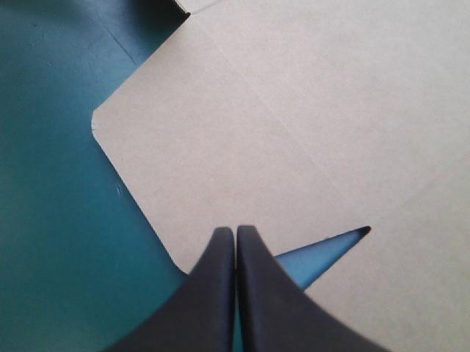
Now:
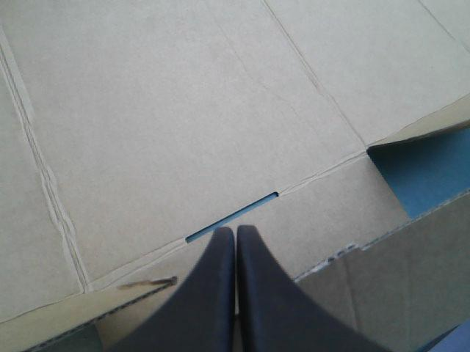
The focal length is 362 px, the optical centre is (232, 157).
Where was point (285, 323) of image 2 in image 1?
on the gripper
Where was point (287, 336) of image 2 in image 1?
on the gripper
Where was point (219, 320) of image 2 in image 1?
on the gripper
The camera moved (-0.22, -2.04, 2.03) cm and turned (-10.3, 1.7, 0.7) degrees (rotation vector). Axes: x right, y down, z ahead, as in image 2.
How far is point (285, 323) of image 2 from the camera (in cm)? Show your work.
Same point in image 1: it moves with the camera, so can't triangulate
Depth by eye ≈ 6.6 cm
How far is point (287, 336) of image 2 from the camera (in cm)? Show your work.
Same point in image 1: it moves with the camera, so can't triangulate
Depth by eye ≈ 6.1 cm
